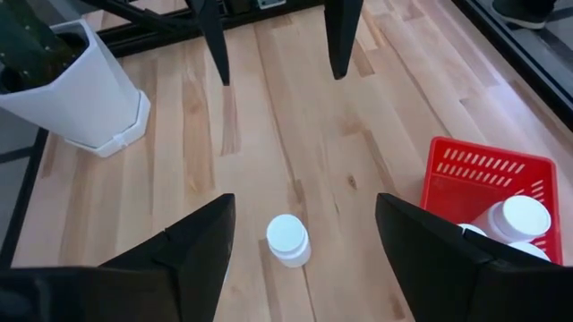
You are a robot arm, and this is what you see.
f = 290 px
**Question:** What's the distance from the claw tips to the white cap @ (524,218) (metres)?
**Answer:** 0.237

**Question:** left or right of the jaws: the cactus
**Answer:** left

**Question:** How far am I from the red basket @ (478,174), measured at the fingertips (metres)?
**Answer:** 0.301

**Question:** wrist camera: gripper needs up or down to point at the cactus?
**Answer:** up

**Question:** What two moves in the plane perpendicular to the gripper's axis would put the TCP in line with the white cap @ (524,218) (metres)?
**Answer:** right: 0.192 / down: 0.078

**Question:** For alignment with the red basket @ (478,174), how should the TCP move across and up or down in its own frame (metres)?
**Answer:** right: 0.208 / down: 0.076

